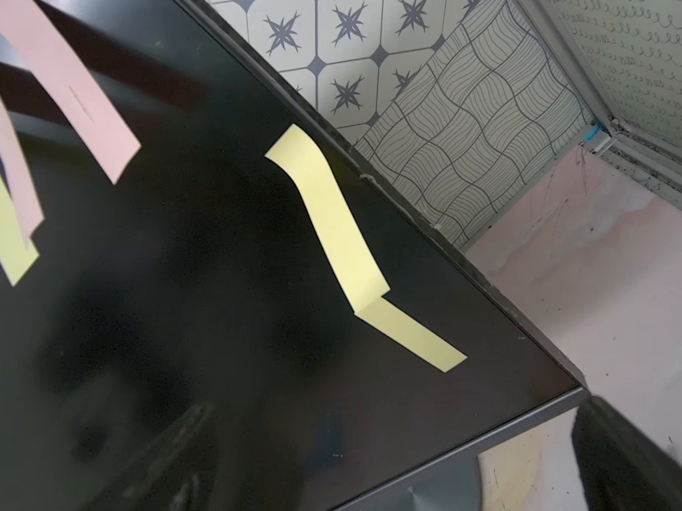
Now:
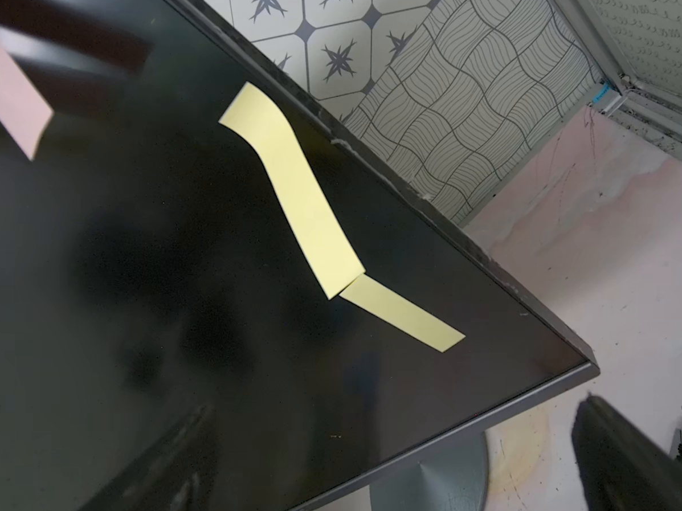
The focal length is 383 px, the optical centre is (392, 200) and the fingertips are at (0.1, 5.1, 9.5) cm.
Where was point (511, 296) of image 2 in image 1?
[510, 320]
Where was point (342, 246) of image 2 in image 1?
[370, 269]
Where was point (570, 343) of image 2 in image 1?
[564, 368]
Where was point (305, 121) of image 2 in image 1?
[339, 157]
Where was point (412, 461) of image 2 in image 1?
[404, 486]
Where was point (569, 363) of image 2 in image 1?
[561, 388]
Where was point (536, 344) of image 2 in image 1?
[529, 369]
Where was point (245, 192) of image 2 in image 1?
[276, 218]
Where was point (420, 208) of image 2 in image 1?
[433, 237]
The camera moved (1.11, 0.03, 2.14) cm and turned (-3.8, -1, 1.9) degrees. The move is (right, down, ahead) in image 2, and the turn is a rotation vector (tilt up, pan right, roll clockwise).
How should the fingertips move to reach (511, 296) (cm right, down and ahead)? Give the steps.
In image 1: (510, 320)
Lens distortion: small
Corrected for the turn = (510, 320) rotated by (3.8, 1, -1.9) degrees = (519, 289)
Disparity in x = 519 − 511 = 8 px, too small to triangulate
Estimated depth ≈ 20.1 cm
Right of the camera ≈ 6.2 cm
Down from the camera ≈ 4.7 cm
From the fingertips = (right, down, depth) − fingertips = (6.2, 4.7, 20.1) − (0.1, 5.1, 9.5) = (6.1, -0.4, 10.6) cm
Would closing now pinch that exact spot? no
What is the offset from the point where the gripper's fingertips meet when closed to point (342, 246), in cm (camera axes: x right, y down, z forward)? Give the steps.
In image 1: (370, 269)
Lens distortion: small
Corrected for the turn = (370, 269) rotated by (3.8, 1, -1.9) degrees = (379, 244)
Disparity in x = 379 − 342 = 37 px
Pixels from centre = 379 − 392 = -13 px
Depth = (focal length × move right − pixels from centre × move ahead) / disparity = (383 × 1.11 − (-13) × 2.14) / 37 = (425.13 − (-27.82)) / 37 = 452.95 / 37 = 12.2 cm
Right of the camera = (x − centre x) × depth / focal length = (342 − 392) × 12.2 / 383 = -1.6 cm
Down from the camera = (y − centre y) × depth / focal length = (246 − 200) × 12.2 / 383 = 1.5 cm
From the fingertips = (right, down, depth) − fingertips = (-1.6, 1.5, 12.2) − (0.1, 5.1, 9.5) = (-1.7, -3.6, 2.7) cm
Would closing now pinch that exact spot? no
